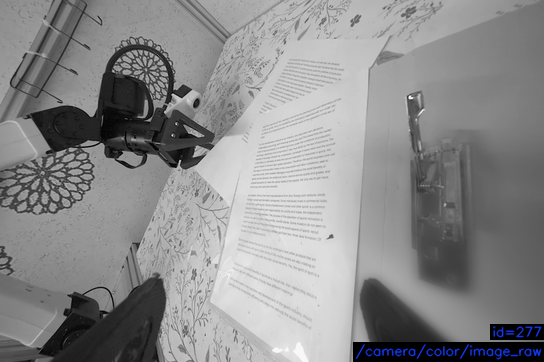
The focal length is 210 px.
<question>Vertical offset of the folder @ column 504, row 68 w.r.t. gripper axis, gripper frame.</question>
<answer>Up 8 centimeters</answer>
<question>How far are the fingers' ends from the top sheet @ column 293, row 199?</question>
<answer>~18 centimeters</answer>
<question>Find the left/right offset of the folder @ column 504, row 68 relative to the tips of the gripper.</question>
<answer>Right 19 centimeters</answer>
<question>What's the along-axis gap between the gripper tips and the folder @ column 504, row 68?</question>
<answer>~11 centimeters</answer>
